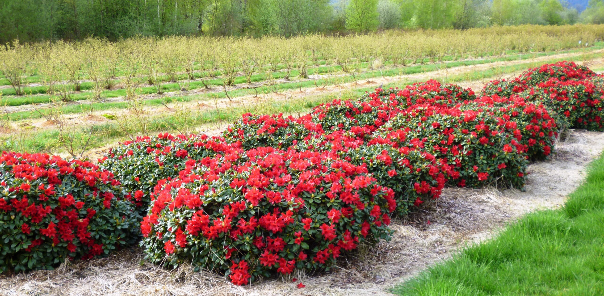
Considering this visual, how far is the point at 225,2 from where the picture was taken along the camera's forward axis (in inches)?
1184

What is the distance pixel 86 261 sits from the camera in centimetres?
294

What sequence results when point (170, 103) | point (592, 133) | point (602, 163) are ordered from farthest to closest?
point (170, 103) → point (592, 133) → point (602, 163)

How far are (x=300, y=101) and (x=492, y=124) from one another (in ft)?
16.5

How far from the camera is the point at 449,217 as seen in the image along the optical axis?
3.90m

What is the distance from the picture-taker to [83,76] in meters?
14.3

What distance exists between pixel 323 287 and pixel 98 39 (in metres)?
22.7

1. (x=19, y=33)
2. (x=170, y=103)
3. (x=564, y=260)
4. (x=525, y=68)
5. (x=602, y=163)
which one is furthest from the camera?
(x=19, y=33)

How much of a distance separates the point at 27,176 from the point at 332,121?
390cm

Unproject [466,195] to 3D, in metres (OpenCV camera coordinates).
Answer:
(1.89, 0.55, 4.33)

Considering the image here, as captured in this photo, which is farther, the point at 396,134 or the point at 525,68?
the point at 525,68

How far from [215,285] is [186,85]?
10.7m

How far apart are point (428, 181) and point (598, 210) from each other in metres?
1.48

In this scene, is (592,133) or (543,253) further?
(592,133)

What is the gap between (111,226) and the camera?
10.0 ft

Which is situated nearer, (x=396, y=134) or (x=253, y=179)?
(x=253, y=179)

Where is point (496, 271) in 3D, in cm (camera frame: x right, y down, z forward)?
(134, 85, 260)

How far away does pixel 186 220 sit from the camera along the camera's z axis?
2.66 metres

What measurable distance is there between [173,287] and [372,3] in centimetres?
3526

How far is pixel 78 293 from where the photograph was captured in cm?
254

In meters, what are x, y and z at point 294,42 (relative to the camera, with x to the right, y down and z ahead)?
(-0.34, -4.96, 17.62)

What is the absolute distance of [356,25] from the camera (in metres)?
34.2

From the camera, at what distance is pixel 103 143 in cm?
628
